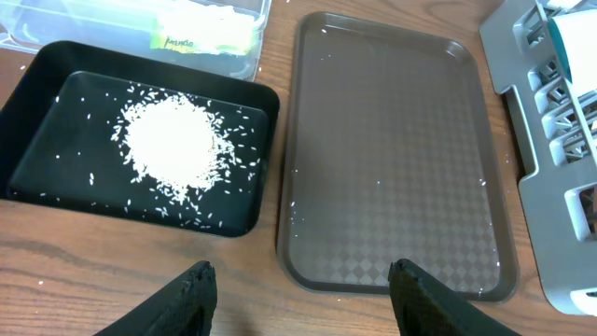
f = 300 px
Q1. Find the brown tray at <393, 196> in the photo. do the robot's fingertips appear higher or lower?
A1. lower

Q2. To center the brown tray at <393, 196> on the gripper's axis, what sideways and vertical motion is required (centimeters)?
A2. 11.9 to the right and 13.1 down

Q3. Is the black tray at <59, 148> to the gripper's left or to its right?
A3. left

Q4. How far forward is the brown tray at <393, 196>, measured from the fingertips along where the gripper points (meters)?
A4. 0.263

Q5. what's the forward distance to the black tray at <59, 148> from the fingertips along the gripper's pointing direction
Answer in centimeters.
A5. 23.6

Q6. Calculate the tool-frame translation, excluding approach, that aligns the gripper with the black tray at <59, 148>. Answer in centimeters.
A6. 26.7 to the left and 5.4 down

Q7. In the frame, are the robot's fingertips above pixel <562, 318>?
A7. yes

